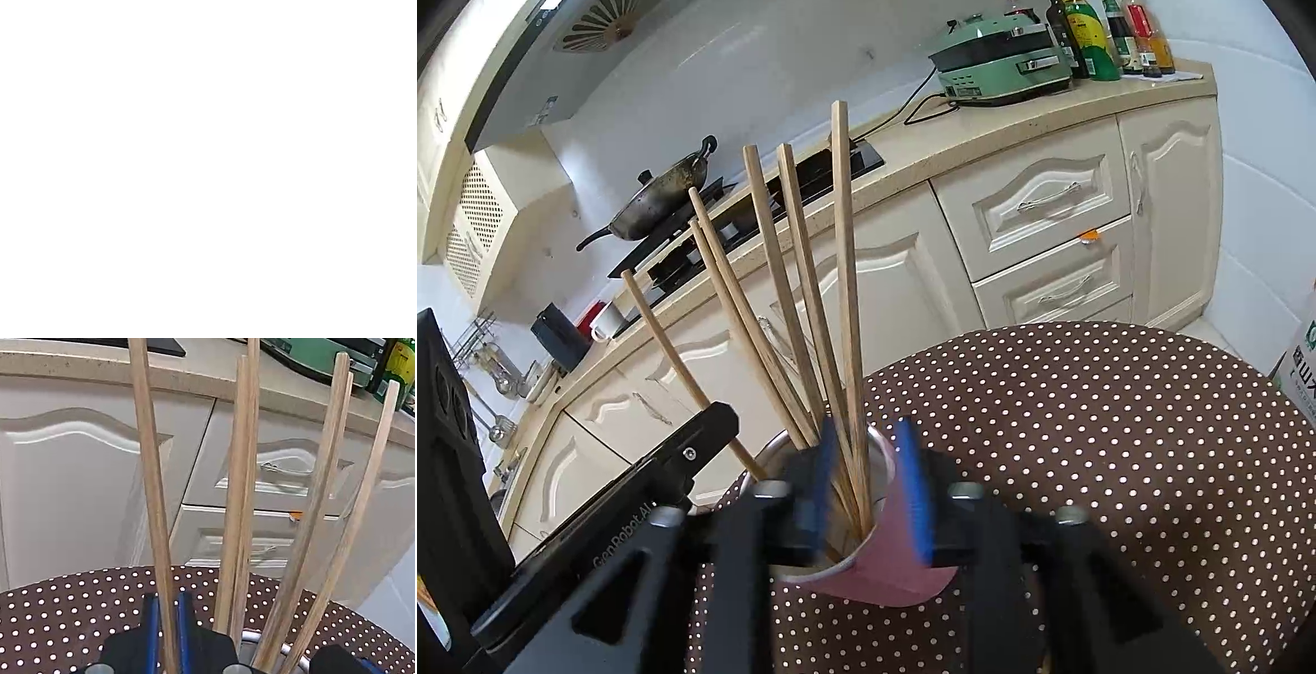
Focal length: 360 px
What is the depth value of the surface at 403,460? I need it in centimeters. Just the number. 75.5
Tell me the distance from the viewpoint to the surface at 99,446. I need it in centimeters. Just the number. 53.8
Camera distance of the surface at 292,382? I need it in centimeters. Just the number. 63.8
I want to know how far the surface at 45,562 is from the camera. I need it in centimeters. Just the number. 66.8
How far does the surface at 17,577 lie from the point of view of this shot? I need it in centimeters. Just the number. 67.5
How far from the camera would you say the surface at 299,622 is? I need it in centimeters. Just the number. 30.3
